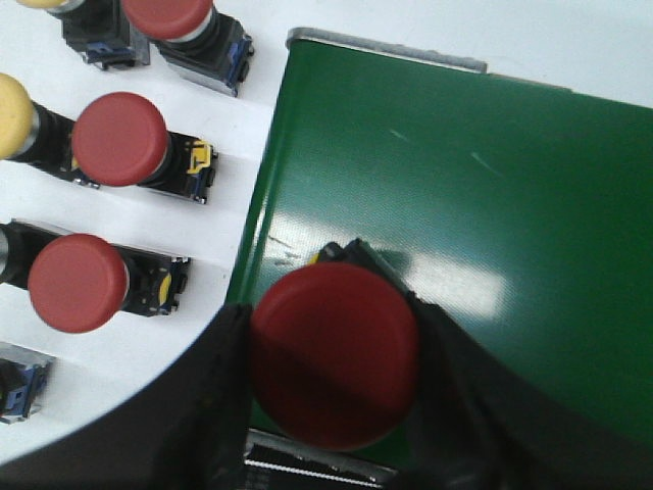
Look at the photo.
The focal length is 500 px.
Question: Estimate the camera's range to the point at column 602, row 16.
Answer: The distance from the camera to the point at column 602, row 16 is 262 mm.

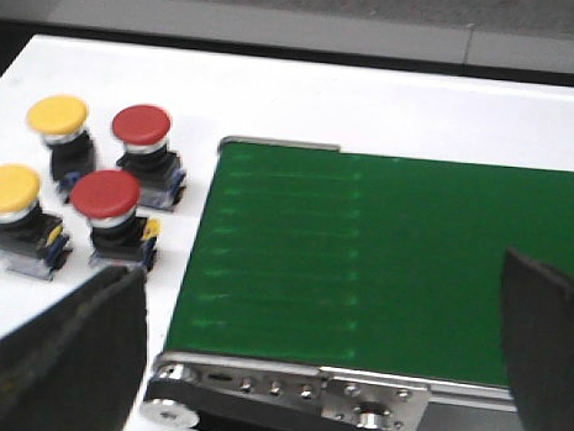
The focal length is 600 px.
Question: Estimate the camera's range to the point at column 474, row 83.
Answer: The distance from the camera to the point at column 474, row 83 is 545 mm.

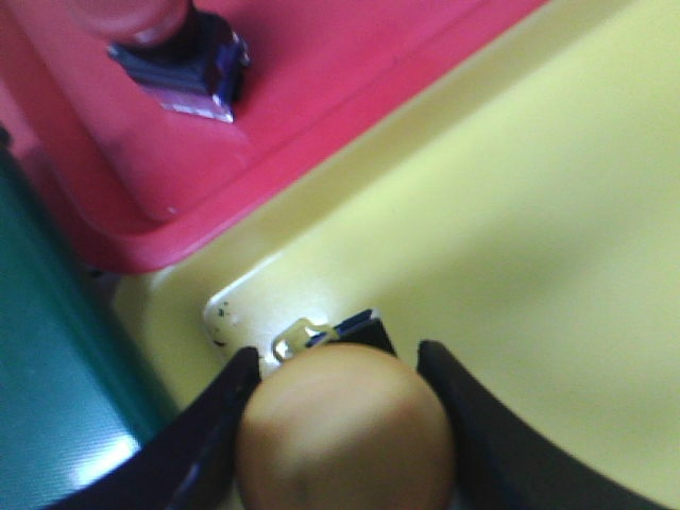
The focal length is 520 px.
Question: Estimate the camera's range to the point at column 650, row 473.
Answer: The distance from the camera to the point at column 650, row 473 is 196 mm.

